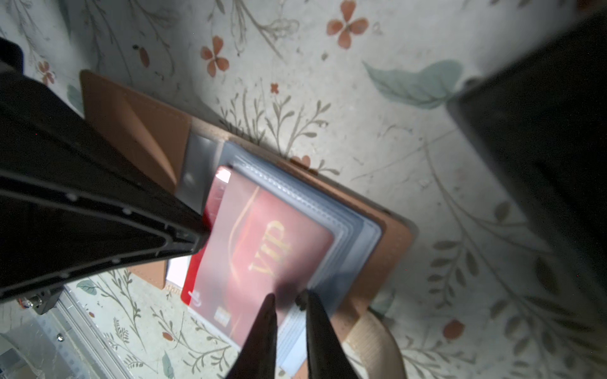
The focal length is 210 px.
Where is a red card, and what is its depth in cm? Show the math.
Pixel: (266, 249)
Edges: (208, 240), (296, 294)
Apparent span = sqrt((296 - 208)**2 + (294 - 240)**2) = 103 px
Actual span ~ 4.7 cm
Distance = focal length * actual span / apparent span = 210 * 4.7 / 103 = 9.6 cm
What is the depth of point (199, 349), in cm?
15.1
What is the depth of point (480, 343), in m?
0.081
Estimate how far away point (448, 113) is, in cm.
6.7
